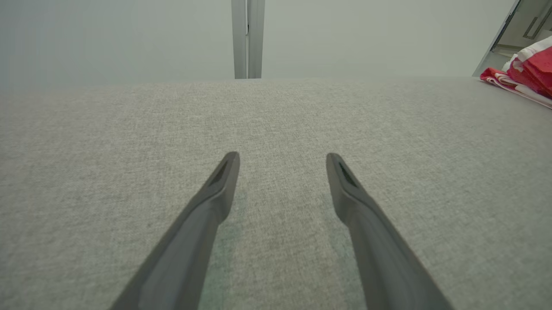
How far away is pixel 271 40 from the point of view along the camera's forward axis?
550 mm

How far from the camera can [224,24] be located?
1.623ft

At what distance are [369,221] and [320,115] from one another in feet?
0.46

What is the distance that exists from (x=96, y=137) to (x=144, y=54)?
0.43m

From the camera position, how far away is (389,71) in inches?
28.36

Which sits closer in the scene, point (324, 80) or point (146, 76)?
point (324, 80)

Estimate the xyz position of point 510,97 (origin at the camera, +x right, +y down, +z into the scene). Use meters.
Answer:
(0.360, -0.076, 0.308)

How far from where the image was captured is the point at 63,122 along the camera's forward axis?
0.516ft

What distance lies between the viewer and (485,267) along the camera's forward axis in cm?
9.5

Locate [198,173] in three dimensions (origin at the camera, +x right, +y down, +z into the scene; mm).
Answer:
(-48, 16, 125)

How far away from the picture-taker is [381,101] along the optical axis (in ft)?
0.76

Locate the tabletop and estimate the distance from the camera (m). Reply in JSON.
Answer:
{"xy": [129, 120], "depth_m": 0.164}

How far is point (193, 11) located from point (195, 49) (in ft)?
0.27

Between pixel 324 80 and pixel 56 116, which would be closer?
pixel 56 116

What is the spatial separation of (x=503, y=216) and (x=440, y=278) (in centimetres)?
7.2

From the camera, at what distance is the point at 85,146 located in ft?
0.45

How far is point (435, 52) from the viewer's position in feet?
2.43

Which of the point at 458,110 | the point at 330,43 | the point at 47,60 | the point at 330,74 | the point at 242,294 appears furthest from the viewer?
the point at 330,74
